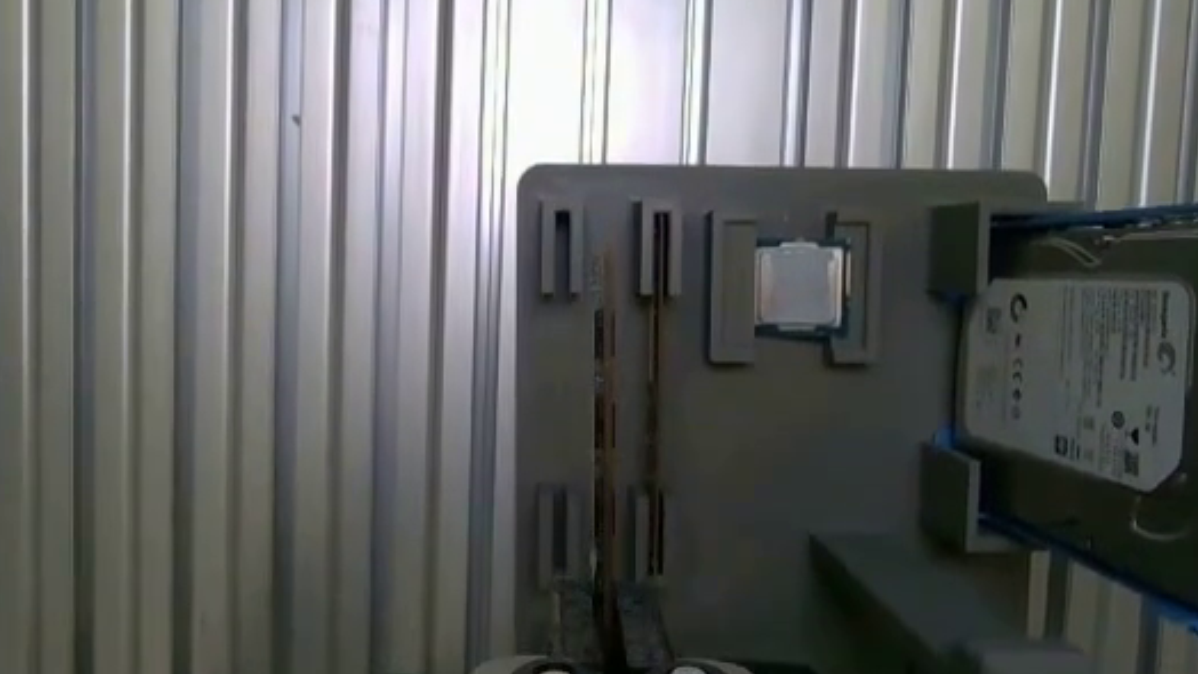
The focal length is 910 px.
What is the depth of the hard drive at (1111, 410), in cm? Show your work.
Physical span ≈ 9.9 cm
Endpoints: (1111, 227), (1111, 567)
Apparent span = 567 − 227 = 340 px
Depth = focal length × physical span ÷ apparent span = 910 × 9.9 ÷ 340 = 26.5 cm
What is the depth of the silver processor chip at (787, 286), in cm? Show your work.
Physical span ≈ 3.4 cm
Endpoints: (755, 286), (847, 286)
Apparent span = 847 − 755 = 92 px
Depth = focal length × physical span ÷ apparent span = 910 × 3.4 ÷ 92 = 33.6 cm
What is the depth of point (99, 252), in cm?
35.0
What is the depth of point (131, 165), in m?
0.35
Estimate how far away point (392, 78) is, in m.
0.35
